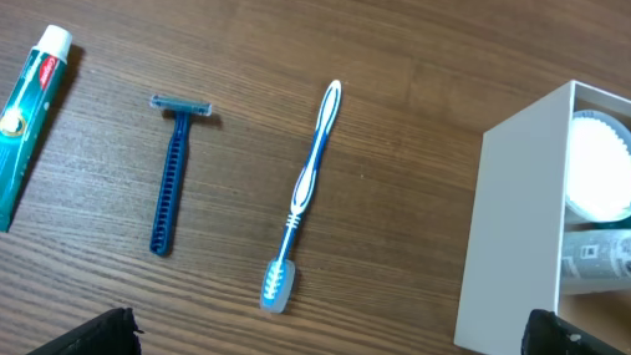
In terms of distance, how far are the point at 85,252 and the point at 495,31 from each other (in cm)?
39.9

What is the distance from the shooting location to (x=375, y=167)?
330 mm

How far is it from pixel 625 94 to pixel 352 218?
323 millimetres

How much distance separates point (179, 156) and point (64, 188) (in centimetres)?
8.0

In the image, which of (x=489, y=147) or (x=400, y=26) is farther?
(x=400, y=26)

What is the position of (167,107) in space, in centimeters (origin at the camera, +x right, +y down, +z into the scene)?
(-10.7, -5.0, 29.7)

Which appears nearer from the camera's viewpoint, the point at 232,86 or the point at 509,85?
the point at 232,86

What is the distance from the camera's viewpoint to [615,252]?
24.9 cm

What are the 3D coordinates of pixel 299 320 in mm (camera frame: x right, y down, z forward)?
(-11, 103, 290)

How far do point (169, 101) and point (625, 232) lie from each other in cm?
32.4

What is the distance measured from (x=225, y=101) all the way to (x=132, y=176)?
0.291ft

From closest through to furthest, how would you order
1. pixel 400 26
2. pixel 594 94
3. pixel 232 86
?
pixel 594 94 < pixel 232 86 < pixel 400 26

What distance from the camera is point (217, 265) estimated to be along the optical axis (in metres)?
0.29

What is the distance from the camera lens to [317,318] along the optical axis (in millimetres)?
293

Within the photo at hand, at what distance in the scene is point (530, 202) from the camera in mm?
262

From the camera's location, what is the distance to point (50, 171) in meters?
0.29

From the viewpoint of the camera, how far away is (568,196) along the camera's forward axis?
261 millimetres

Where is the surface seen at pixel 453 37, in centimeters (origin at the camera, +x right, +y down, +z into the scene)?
(13.0, -13.1, 37.7)

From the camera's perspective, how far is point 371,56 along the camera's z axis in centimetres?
35.5

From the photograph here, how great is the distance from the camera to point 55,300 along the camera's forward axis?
0.27m

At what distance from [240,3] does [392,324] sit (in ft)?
0.95

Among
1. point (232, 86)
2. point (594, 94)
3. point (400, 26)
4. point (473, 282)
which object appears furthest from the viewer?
point (400, 26)

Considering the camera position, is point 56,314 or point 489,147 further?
point 489,147
